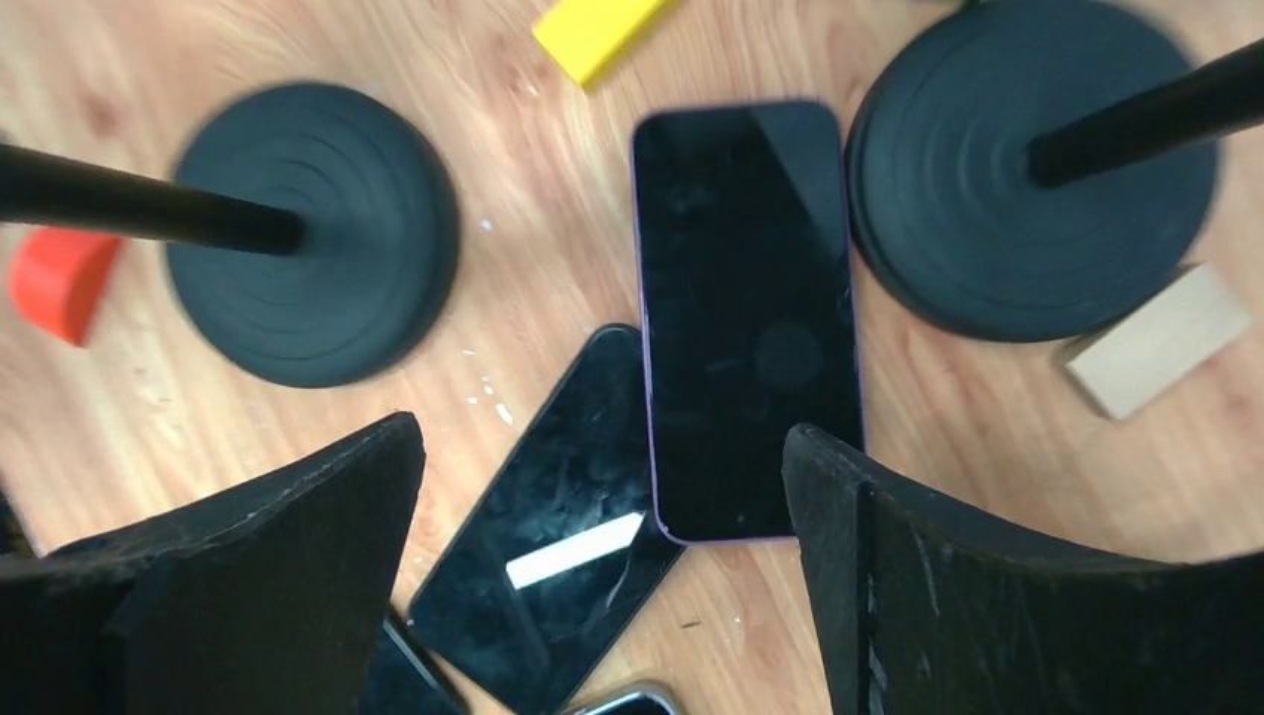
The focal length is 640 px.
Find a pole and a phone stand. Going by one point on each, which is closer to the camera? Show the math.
Pole: at (1200, 107), depth ≈ 13.4 cm
Phone stand: at (1033, 152), depth ≈ 19.1 cm
Depths: 13.4 < 19.1
Closer: pole
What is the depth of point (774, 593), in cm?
23.4
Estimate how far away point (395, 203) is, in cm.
22.0
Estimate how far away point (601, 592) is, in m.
0.233
